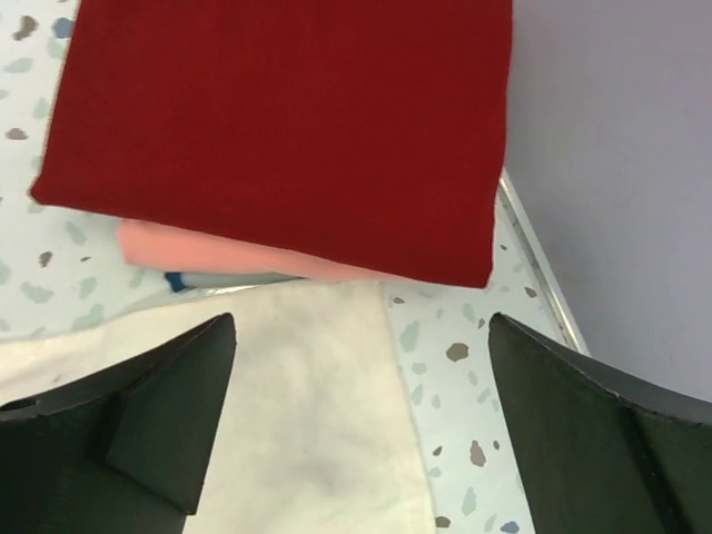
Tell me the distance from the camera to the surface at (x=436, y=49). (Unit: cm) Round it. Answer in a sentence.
From the lens, the surface at (x=436, y=49) is about 28 centimetres away.

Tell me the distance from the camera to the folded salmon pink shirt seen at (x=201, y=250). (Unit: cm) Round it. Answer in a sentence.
From the lens, the folded salmon pink shirt seen at (x=201, y=250) is about 26 centimetres away.

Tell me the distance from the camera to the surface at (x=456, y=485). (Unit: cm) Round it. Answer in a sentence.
From the lens, the surface at (x=456, y=485) is about 33 centimetres away.

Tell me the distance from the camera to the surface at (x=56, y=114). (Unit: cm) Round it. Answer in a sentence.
From the lens, the surface at (x=56, y=114) is about 22 centimetres away.

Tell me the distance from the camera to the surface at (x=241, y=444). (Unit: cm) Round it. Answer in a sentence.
From the lens, the surface at (x=241, y=444) is about 30 centimetres away.

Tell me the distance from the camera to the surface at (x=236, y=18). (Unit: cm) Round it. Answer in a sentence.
From the lens, the surface at (x=236, y=18) is about 25 centimetres away.

